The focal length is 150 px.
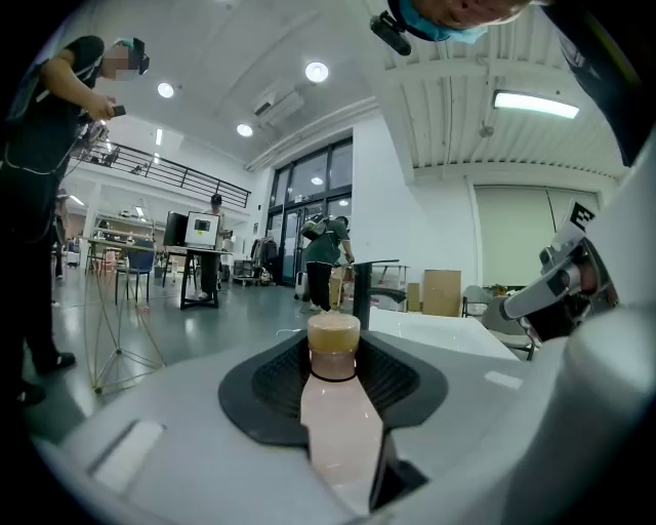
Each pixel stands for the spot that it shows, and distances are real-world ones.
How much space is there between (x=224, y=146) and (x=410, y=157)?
20.476ft

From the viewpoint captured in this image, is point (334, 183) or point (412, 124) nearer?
point (412, 124)

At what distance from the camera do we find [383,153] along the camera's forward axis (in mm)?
2832

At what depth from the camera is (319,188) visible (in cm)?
411.0

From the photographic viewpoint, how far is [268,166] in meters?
5.132

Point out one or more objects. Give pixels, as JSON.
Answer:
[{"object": "pale pink bottle", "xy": [335, 420]}]

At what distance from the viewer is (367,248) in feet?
9.498

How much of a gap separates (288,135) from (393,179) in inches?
145.60

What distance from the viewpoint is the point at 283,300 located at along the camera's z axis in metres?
2.643

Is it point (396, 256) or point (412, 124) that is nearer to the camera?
point (412, 124)

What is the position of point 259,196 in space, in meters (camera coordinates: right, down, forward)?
(-2.529, -2.266, 5.134)

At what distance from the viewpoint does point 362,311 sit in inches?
12.76

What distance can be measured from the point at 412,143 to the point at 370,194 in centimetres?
126.4

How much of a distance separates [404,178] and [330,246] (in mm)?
1910

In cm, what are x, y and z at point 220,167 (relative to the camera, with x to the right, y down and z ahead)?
(-400.5, -336.2, 453.5)

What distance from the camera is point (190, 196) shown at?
144.92 inches

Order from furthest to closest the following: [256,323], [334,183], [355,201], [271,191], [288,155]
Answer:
[271,191]
[288,155]
[334,183]
[355,201]
[256,323]

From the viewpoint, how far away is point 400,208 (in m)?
2.620
